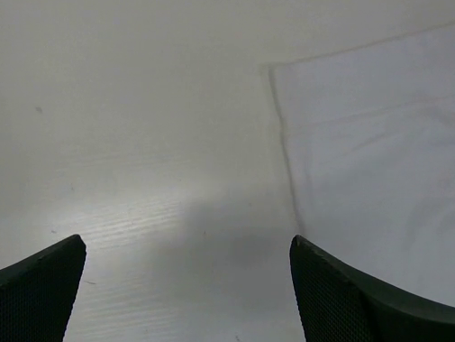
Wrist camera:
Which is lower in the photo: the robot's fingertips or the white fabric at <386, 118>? the robot's fingertips
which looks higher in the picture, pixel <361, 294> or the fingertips the fingertips
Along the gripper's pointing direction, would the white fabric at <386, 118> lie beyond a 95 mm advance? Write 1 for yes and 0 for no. 1
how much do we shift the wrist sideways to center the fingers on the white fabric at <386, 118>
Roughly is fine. right 19 cm
